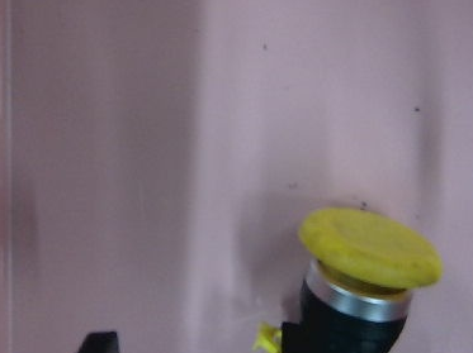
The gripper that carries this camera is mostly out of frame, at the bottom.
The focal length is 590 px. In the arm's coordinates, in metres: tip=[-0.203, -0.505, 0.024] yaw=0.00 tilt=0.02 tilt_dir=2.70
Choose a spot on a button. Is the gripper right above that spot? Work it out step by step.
Button: pixel (358, 319)
Spot straight below the gripper: (294, 336)
Offset right in the picture: about 0.016 m
Offset up in the picture: about 0.010 m
Picture right, in the arm's axes = (cos(yaw), sin(yaw)) = (cos(0.00), sin(0.00)) = (1.000, 0.000)
Picture up, in the arm's axes = (-sin(yaw), cos(yaw)) = (0.000, 1.000)
Move = offset right * picture right + offset up * picture up = 0.016 * (1.000, 0.000) + 0.010 * (0.000, 1.000) = (0.016, 0.010) m
New position = tip + move = (-0.203, -0.505) + (0.016, 0.010) = (-0.187, -0.495) m
Length of the move = sqrt(0.016^2 + 0.010^2) = 0.019 m
Lined up (within 0.02 m)? 0.019 < 0.02, so yes
